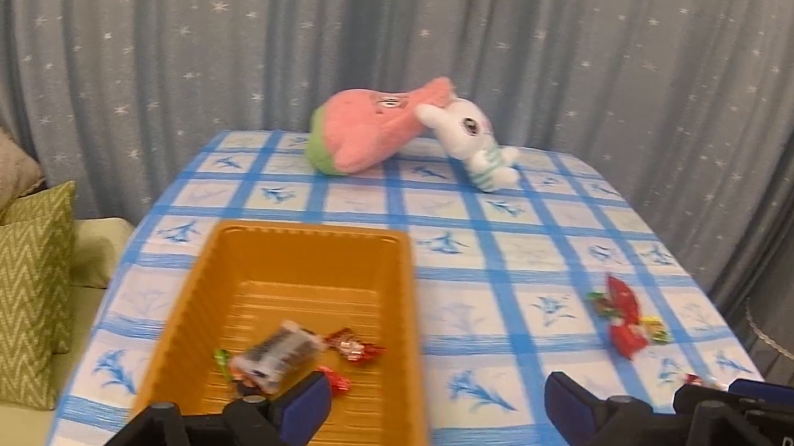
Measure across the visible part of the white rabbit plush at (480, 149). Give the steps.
Physical size ≈ 15.9 cm
Endpoints: (444, 108), (511, 185)
Size in pixels = √((511 − 444)² + (185 − 108)²) = 102 px
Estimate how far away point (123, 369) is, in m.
0.309
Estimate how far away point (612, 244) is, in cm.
61.5
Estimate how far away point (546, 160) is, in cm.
84.8
